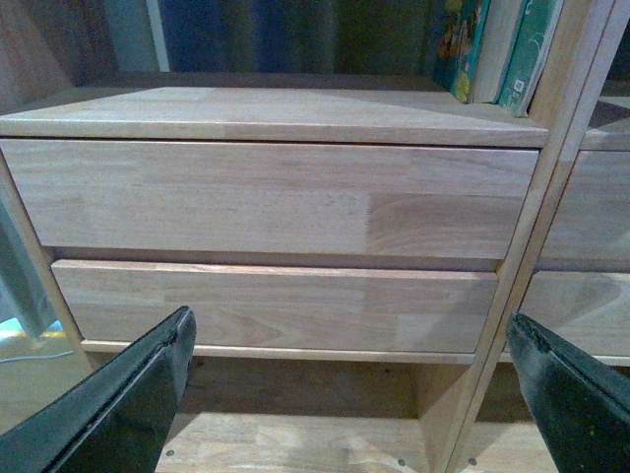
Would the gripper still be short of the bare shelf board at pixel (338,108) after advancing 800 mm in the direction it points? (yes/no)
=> No.
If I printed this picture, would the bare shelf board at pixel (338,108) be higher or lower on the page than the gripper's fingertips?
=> Higher.
